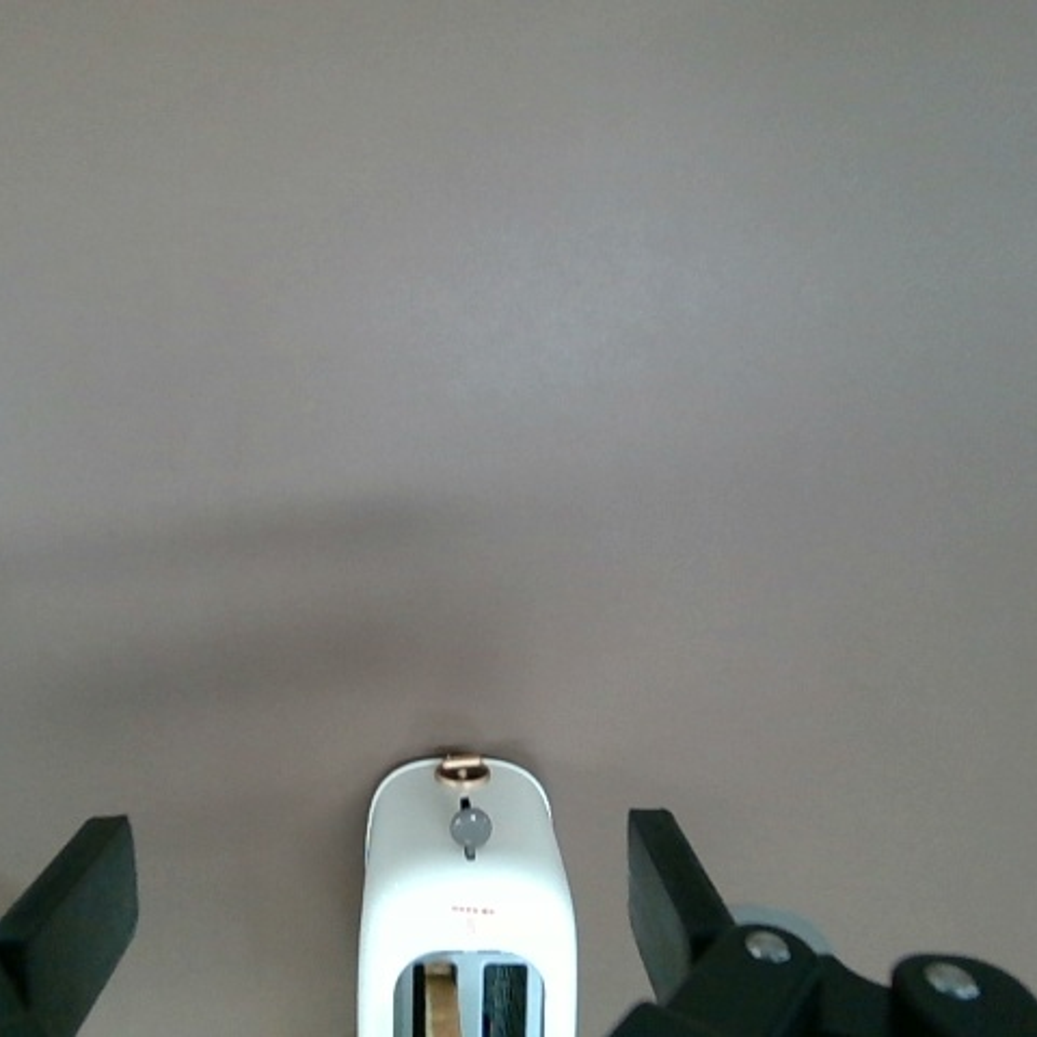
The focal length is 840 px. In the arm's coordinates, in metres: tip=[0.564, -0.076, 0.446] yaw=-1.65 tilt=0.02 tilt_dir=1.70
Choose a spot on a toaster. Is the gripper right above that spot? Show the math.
Toaster: pixel (465, 908)
Spot straight below the gripper: (431, 528)
Error right in the picture: about 0.020 m
Error up in the picture: about -0.204 m
Picture right, in the arm's axes = (cos(yaw), sin(yaw)) = (cos(-1.65), sin(-1.65)) = (-0.079, -0.997)
Picture up, in the arm's axes = (-sin(yaw), cos(yaw)) = (0.997, -0.079)
Move = error right * picture right + error up * picture up = 0.020 * (-0.079, -0.997) + (-0.204) * (0.997, -0.079) = (-0.205, -0.004) m
Target = tip + move = (0.564, -0.076) + (-0.205, -0.004) = (0.359, -0.080) m
Length of the move = sqrt((-0.205)^2 + (-0.004)^2) = 0.205 m
Lined up (within 0.02 m)? 0.205 >= 0.02, so no
